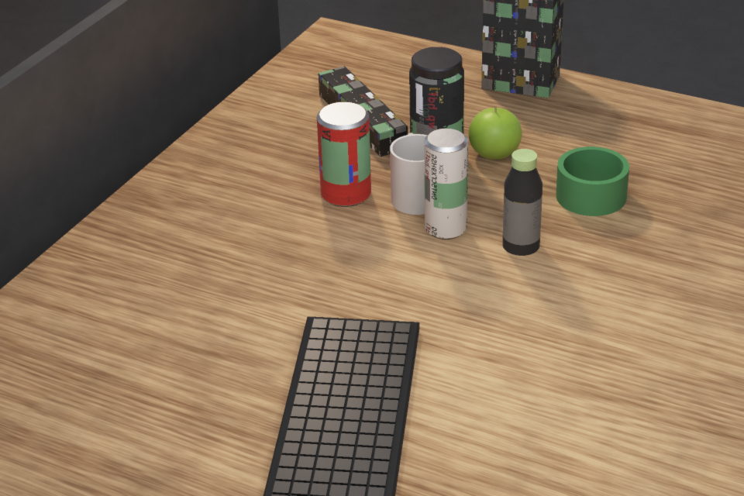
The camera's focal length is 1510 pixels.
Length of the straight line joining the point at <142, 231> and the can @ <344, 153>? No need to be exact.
1 foot
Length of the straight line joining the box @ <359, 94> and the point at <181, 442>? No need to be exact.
2 feet
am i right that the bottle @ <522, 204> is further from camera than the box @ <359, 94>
no
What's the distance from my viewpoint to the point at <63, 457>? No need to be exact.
5 feet
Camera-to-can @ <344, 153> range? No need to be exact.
6 feet
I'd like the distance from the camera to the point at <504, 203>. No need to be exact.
6 feet
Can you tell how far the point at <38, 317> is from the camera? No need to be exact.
6 feet
